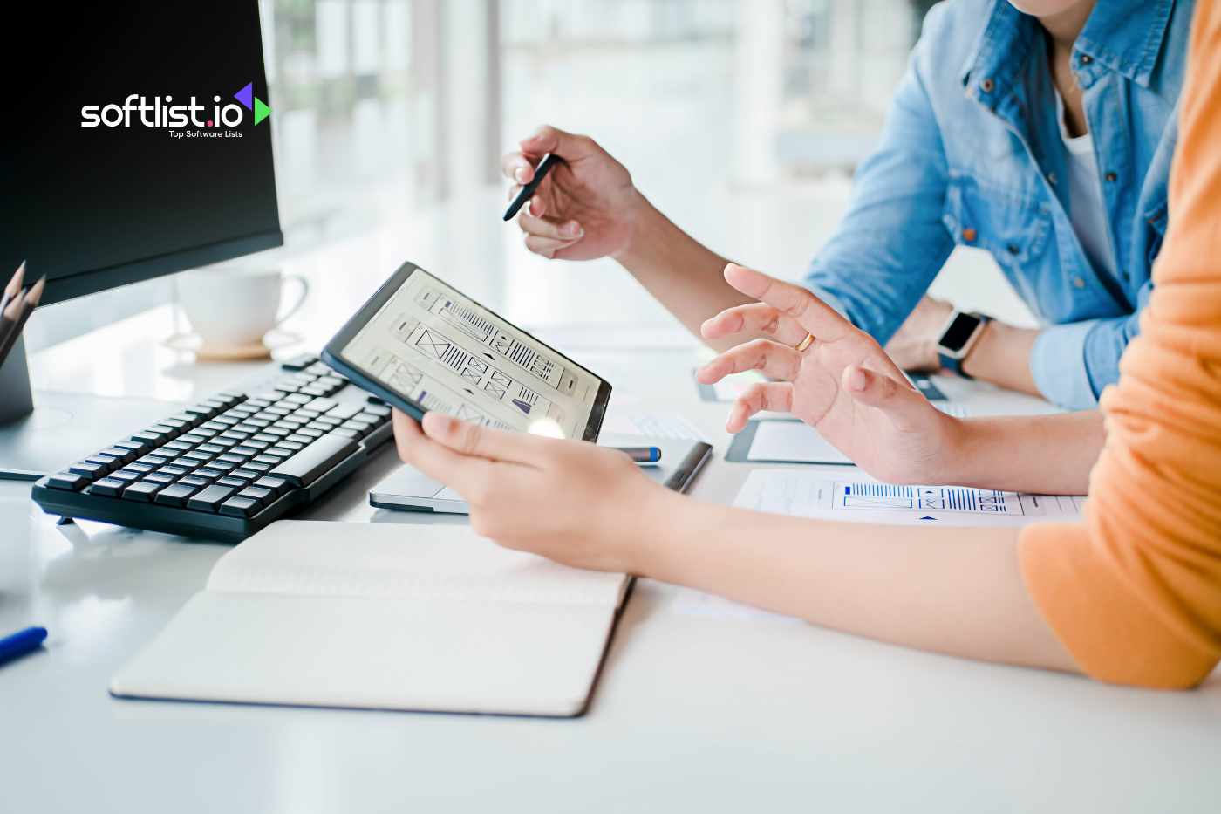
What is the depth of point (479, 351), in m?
0.754
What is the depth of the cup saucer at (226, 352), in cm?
127.9
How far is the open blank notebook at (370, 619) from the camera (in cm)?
57.7
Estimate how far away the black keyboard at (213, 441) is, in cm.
75.8
